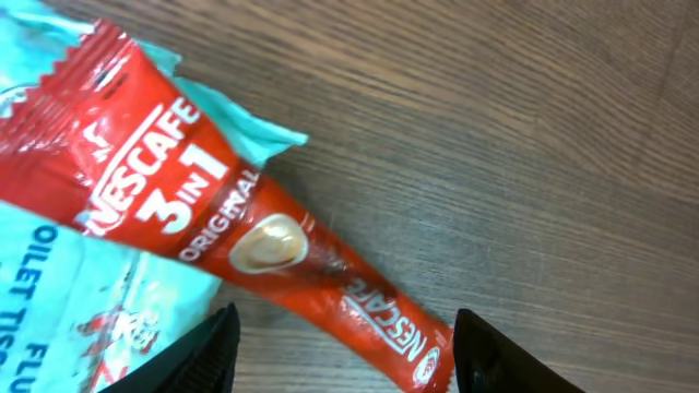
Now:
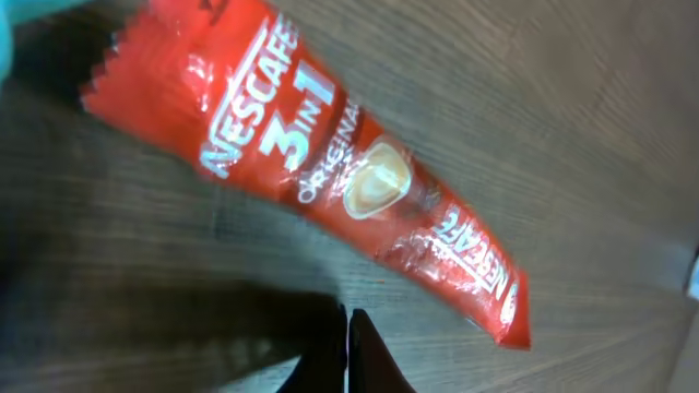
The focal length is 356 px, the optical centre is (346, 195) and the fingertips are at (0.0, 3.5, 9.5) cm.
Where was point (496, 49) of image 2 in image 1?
[522, 129]
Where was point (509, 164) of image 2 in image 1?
[547, 212]
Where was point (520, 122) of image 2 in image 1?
[556, 181]
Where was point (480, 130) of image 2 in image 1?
[515, 188]
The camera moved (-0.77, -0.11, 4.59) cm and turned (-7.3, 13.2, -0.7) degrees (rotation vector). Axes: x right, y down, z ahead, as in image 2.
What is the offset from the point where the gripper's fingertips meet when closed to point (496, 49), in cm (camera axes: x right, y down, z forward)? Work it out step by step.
In image 1: (522, 129)
Lens distortion: small
Without the rotation = (522, 129) rotated by (7.3, -13.2, 0.7) degrees = (433, 90)
Parallax in x = 433 − 496 = -63 px
Pixels from centre = 433 − 346 = 87 px
Depth = (focal length × move right − pixels from centre × move ahead) / parallax = (356 × (-0.77) − 87 × 4.59) / (-63) = (-274.12 − 399.33) / (-63) = -673.45 / (-63) = 10.7 cm
Right of the camera = (x − centre x) × depth / focal length = (496 − 346) × 10.7 / 356 = 4.5 cm
Down from the camera = (y − centre y) × depth / focal length = (49 − 195) × 10.7 / 356 = -4.4 cm
From the fingertips = (right, down, depth) − fingertips = (4.5, -4.4, 10.7) − (0.0, 3.5, 9.5) = (4.5, -7.9, 1.2) cm
Between the fingers? no
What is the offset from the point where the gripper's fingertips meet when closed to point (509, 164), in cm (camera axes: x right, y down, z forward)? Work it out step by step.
In image 1: (547, 212)
Lens distortion: small
Without the rotation = (547, 212) rotated by (7.3, -13.2, 0.7) degrees = (450, 169)
Parallax in x = 450 − 509 = -59 px
Pixels from centre = 450 − 346 = 104 px
Depth = (focal length × move right − pixels from centre × move ahead) / parallax = (356 × (-0.77) − 104 × 4.59) / (-59) = (-274.12 − 477.36) / (-59) = -751.48 / (-59) = 12.7 cm
Right of the camera = (x − centre x) × depth / focal length = (509 − 346) × 12.7 / 356 = 5.8 cm
Down from the camera = (y − centre y) × depth / focal length = (164 − 195) × 12.7 / 356 = -1.1 cm
From the fingertips = (right, down, depth) − fingertips = (5.8, -1.1, 12.7) − (0.0, 3.5, 9.5) = (5.8, -4.6, 3.2) cm
Between the fingers? no
